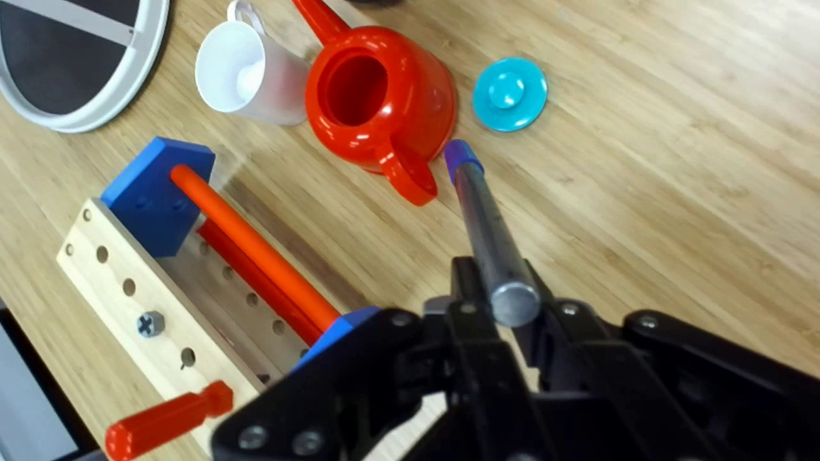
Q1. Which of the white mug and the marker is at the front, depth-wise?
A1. the marker

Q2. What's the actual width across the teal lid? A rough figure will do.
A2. approximately 0.06 metres

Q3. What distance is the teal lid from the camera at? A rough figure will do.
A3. approximately 0.36 metres

